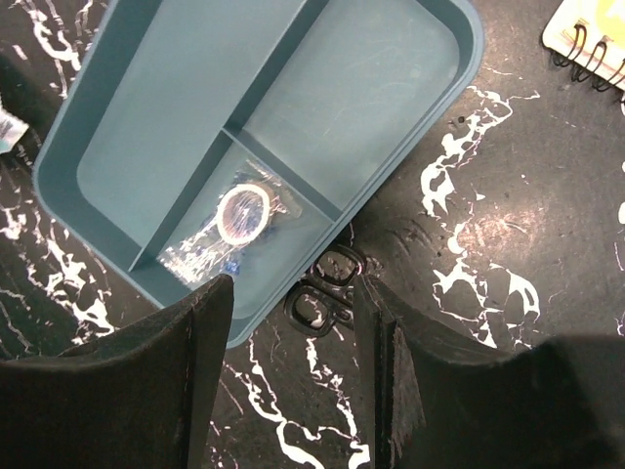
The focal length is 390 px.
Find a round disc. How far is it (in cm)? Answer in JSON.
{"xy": [239, 219], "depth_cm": 21.7}
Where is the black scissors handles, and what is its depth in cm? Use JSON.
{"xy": [327, 288], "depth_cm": 22.7}
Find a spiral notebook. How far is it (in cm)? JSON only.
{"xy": [590, 43], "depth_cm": 16.2}
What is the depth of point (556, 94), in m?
0.18
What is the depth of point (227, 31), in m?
0.20
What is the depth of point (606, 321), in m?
0.20
